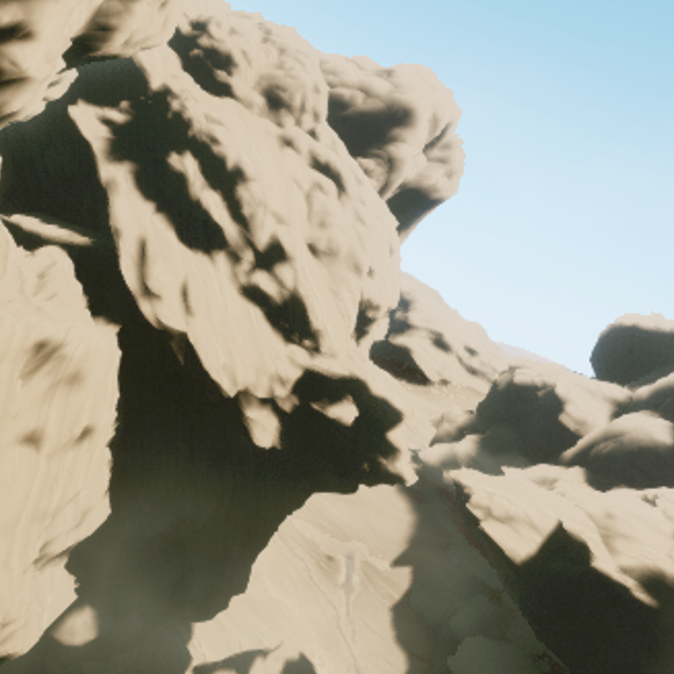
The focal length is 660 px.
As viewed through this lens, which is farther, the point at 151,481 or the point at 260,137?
the point at 260,137

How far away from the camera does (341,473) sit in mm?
41663

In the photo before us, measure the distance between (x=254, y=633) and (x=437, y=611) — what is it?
69.3 feet

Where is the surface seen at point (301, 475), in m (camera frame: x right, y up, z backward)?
(-1.87, -7.96, -41.54)

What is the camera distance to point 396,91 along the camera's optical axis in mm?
68519

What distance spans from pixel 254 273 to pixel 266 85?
18.8 metres

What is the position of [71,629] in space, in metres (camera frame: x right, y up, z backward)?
(-11.96, -13.09, -33.95)

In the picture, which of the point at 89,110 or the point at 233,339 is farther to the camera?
the point at 89,110

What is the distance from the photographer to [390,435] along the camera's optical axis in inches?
1675

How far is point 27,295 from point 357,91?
144 feet

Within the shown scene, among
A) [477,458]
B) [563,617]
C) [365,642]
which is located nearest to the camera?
[563,617]

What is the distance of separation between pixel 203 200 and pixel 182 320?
8.76 meters

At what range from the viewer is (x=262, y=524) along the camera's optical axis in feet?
134

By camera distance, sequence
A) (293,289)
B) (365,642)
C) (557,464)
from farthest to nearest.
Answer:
(557,464), (365,642), (293,289)

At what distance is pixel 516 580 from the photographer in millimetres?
49992

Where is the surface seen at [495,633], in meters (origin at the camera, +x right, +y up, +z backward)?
(13.75, -24.60, -58.45)

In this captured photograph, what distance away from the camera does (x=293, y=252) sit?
144 feet

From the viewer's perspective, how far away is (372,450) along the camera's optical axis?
138 feet

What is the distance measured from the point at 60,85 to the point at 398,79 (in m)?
42.4

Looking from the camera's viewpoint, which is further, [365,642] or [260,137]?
[365,642]

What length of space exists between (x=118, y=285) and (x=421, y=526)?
4735 centimetres

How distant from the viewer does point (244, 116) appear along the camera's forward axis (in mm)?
49199

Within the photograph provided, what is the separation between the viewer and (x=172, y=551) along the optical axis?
3934 centimetres
